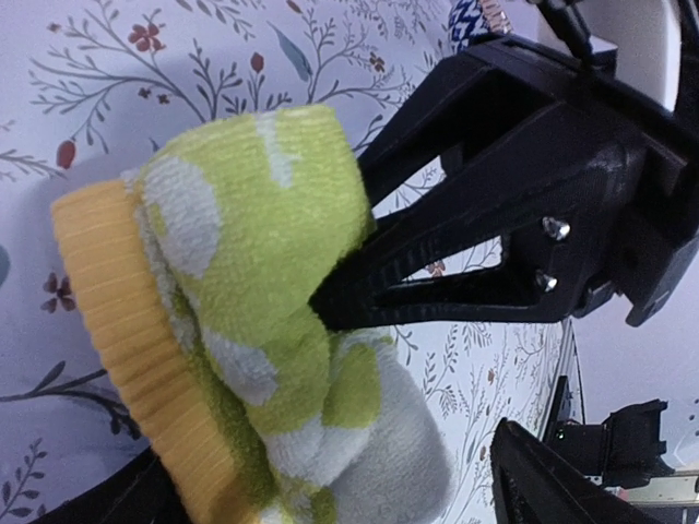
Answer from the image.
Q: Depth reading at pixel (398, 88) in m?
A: 0.211 m
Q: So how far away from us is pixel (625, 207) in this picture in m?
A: 0.072 m
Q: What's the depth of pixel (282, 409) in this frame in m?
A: 0.076 m
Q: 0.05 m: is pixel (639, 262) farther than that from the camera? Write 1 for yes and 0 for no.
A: 1
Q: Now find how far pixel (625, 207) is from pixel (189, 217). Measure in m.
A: 0.096 m
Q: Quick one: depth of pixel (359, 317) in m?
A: 0.094 m
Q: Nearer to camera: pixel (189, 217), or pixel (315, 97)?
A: Pixel (189, 217)
